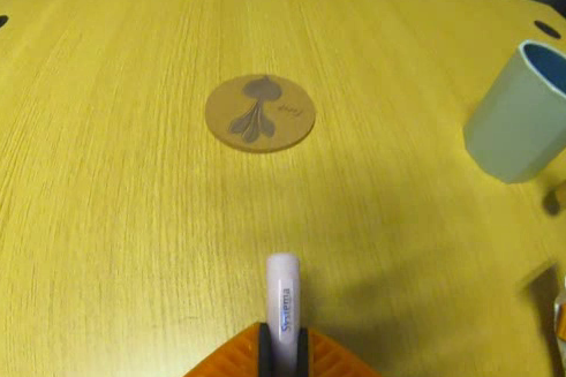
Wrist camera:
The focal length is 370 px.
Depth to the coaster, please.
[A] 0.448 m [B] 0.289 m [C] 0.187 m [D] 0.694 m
[B] 0.289 m
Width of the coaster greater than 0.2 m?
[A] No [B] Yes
[A] No
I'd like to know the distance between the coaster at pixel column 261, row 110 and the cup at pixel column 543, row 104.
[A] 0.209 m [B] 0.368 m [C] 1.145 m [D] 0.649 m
[A] 0.209 m
